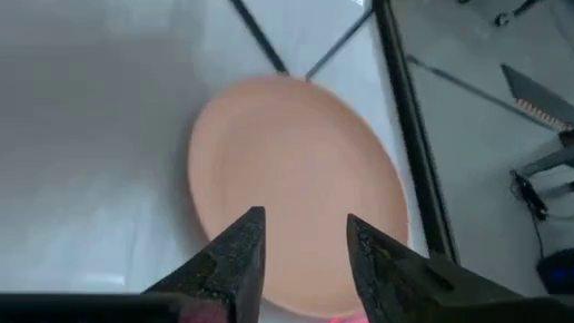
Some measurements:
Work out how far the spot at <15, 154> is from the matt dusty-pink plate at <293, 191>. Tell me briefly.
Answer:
Around 0.188 meters.
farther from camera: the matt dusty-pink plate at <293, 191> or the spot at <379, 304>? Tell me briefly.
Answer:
The matt dusty-pink plate at <293, 191> is further away.
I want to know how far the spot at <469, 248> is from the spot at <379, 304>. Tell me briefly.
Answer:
approx 1.835 meters
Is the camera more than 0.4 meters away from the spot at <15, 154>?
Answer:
Nope.
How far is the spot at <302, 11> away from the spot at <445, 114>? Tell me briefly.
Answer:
They're about 1.933 meters apart.
